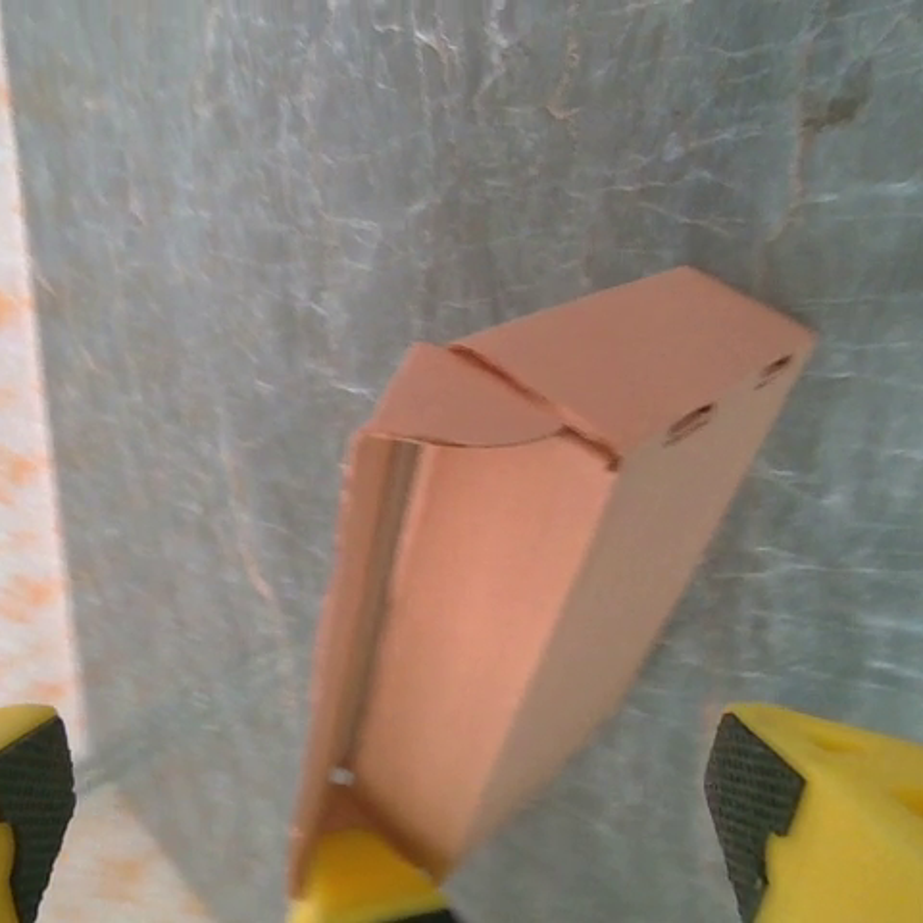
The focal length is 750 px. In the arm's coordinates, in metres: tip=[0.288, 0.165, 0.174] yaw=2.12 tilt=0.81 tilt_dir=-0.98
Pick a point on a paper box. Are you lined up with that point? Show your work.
Paper box: pixel (545, 472)
Where the gripper would land, going straight down: (836, 393)
Gap right in the picture ≈ -0.021 m
Gap up in the picture ≈ 0.006 m (measured in the arm's xy plane; from this camera angle, the point appears below the landing spot)
Picture right, in the arm's axes = (cos(yaw), sin(yaw)) = (cos(2.12), sin(2.12)) = (-0.522, 0.853)
Picture up, in the arm's axes = (-sin(yaw), cos(yaw)) = (-0.853, -0.522)
Move = gap right * picture right + gap up * picture up = -0.021 * (-0.522, 0.853) + 0.006 * (-0.853, -0.522) = (0.006, -0.021) m
Goal = tip + move = (0.288, 0.165) + (0.006, -0.021) = (0.294, 0.144) m
Length of the move = sqrt(0.006^2 + (-0.021)^2) = 0.022 m
Lined up (within 0.02 m)? 0.022 >= 0.02, so no
